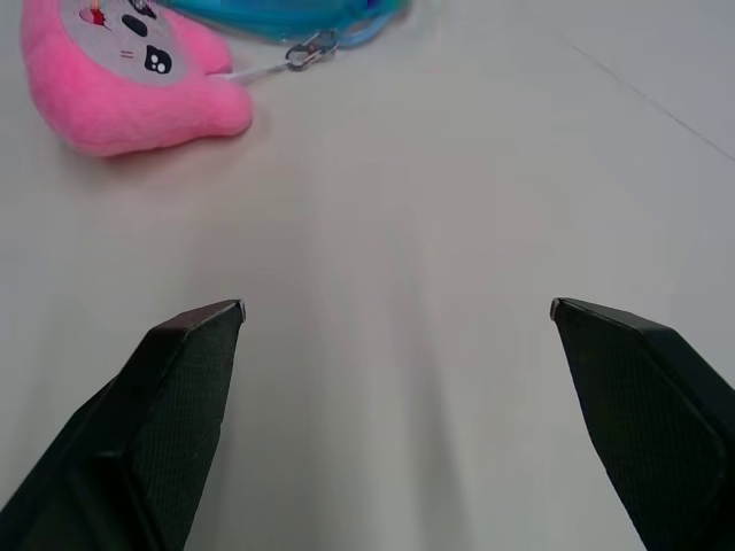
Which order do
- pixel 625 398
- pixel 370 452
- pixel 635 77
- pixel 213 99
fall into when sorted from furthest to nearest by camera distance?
1. pixel 635 77
2. pixel 213 99
3. pixel 370 452
4. pixel 625 398

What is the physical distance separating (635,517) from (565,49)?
0.30m

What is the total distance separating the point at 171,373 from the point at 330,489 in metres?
0.10

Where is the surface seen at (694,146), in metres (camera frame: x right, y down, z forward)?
(0.185, -0.071, 0.251)

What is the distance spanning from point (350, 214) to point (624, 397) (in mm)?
153

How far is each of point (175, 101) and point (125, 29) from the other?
0.112ft

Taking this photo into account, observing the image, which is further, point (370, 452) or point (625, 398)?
point (370, 452)

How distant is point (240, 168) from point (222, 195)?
19 millimetres

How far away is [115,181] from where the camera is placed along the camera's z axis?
21.2 centimetres

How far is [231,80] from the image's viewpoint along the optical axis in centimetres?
23.1

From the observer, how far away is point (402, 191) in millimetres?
220

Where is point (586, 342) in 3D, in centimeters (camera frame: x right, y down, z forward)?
(4.4, 1.4, 8.9)

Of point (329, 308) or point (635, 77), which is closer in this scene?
point (329, 308)

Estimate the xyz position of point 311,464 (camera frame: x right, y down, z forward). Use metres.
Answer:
(-0.017, 0.065, 0.155)

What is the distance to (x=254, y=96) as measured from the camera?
248 millimetres

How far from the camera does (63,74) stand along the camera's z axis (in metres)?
0.17

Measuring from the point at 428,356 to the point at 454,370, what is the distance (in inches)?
0.43

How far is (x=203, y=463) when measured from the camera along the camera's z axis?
0.251 feet

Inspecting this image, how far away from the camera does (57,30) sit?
0.18 m

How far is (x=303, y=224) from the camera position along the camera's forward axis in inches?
8.17

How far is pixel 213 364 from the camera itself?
0.271 feet

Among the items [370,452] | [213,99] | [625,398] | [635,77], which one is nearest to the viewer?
[625,398]

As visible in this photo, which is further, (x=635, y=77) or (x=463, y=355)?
(x=635, y=77)
